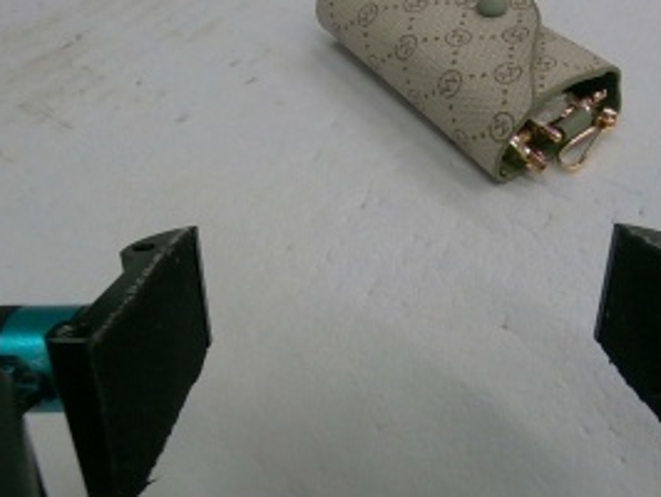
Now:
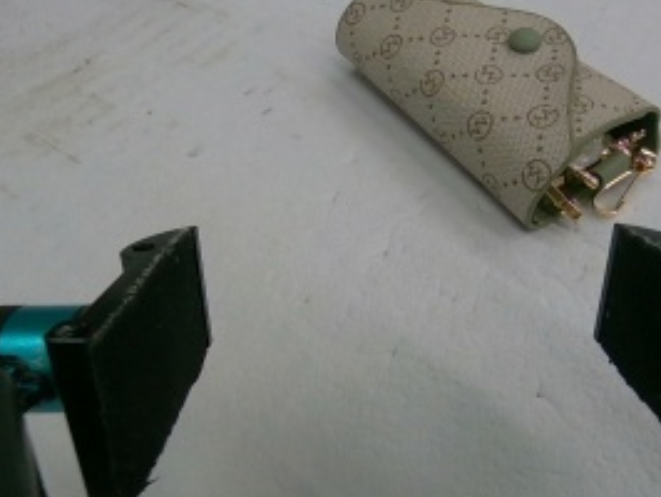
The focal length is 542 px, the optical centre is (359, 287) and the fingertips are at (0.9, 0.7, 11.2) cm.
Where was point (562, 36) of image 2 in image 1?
[527, 1]
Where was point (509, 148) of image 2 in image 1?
[477, 104]
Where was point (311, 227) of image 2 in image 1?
[293, 183]
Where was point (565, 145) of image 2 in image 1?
[527, 98]
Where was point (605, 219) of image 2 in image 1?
[569, 174]
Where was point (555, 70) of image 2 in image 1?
[520, 32]
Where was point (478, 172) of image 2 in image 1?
[449, 129]
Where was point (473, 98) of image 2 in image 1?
[444, 59]
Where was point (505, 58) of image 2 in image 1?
[474, 22]
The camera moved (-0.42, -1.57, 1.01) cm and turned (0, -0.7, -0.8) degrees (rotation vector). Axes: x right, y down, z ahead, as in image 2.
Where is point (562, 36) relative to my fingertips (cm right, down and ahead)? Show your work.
Match in image 1: (527, 1)
Lens distortion: small
With the camera's turn undone = (527, 1) rotated by (0, 0.7, 0.8) degrees = (538, 2)
Shift in y = 2 - 36 = -34 px
Pixels from centre = 2 - 287 = -285 px
Depth = (focal length · move down - pixels from centre · move ahead) / shift = (542 · (-1.57) - (-285) · 1.01) / (-34) = (-850.94 - (-287.85)) / (-34) = -563.09 / (-34) = 16.6 cm
Right of the camera = (x - centre x) · depth / focal length = (562 - 359) · 16.6 / 542 = 6.2 cm
Down from the camera = (y - centre y) · depth / focal length = (36 - 287) · 16.6 / 542 = -7.7 cm
From the fingertips = (right, down, depth) - fingertips = (6.2, -7.7, 16.6) - (0.9, 0.7, 11.2) = (5.3, -8.4, 5.4) cm
Would the fingertips close on that exact spot? no
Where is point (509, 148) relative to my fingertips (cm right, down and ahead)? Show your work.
Match in image 1: (477, 104)
Lens distortion: small
With the camera's turn undone = (477, 104) rotated by (0, 0.7, 0.8) degrees = (487, 105)
Shift in y = 105 - 148 = -43 px
Pixels from centre = 105 - 287 = -182 px
Depth = (focal length · move down - pixels from centre · move ahead) / shift = (542 · (-1.57) - (-182) · 1.01) / (-43) = (-850.94 - (-183.82)) / (-43) = -667.12 / (-43) = 15.5 cm
Right of the camera = (x - centre x) · depth / focal length = (509 - 359) · 15.5 / 542 = 4.3 cm
Down from the camera = (y - centre y) · depth / focal length = (148 - 287) · 15.5 / 542 = -4.0 cm
From the fingertips = (right, down, depth) - fingertips = (4.3, -4.0, 15.5) - (0.9, 0.7, 11.2) = (3.4, -4.7, 4.3) cm
Would the fingertips close on that exact spot? no
